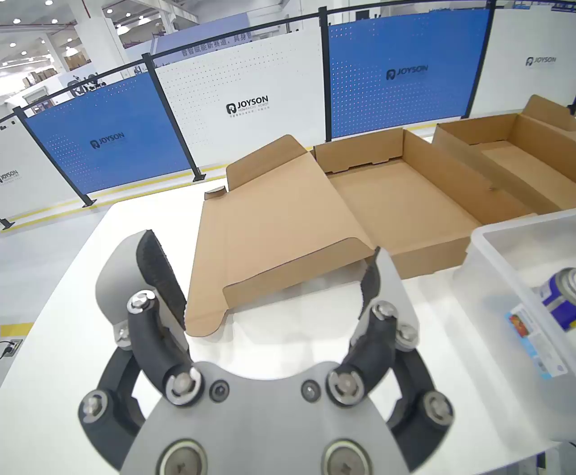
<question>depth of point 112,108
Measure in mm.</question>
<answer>Depth: 1870 mm.</answer>
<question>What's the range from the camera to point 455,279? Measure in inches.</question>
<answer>The depth is 10.9 in.</answer>
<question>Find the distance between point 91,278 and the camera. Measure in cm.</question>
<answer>I'd say 40.9 cm.</answer>
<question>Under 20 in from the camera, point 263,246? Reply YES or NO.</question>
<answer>YES</answer>
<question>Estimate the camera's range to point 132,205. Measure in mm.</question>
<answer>The camera is 574 mm from point 132,205.</answer>
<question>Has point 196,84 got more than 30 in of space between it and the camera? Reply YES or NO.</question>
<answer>YES</answer>
